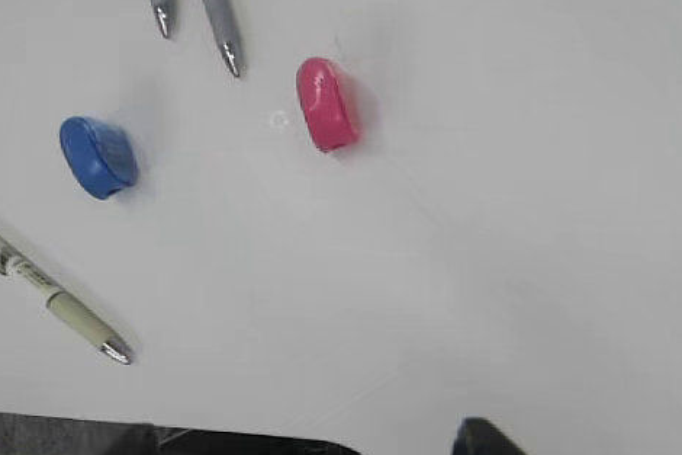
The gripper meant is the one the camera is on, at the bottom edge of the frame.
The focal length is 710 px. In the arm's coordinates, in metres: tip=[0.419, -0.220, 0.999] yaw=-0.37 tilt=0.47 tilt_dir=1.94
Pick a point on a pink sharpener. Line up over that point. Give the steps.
Pink sharpener: pixel (327, 103)
Where the gripper would land: (443, 310)
Error right in the picture ≈ -0.048 m
Error up in the picture ≈ 0.091 m
Picture right, in the arm's axes = (cos(yaw), sin(yaw)) = (cos(-0.37), sin(-0.37)) = (0.932, -0.362)
Picture up, in the arm's axes = (-sin(yaw), cos(yaw)) = (0.362, 0.932)
Move = error right · picture right + error up · picture up = -0.048 · (0.932, -0.362) + 0.091 · (0.362, 0.932) = (-0.012, 0.102) m
Goal = tip + move = (0.419, -0.220) + (-0.012, 0.102) = (0.407, -0.118) m
Distance to move = √((-0.012)² + 0.102²) = 0.103 m
Lined up to begin with (within 0.02 m)? 0.103 ≥ 0.02, so no
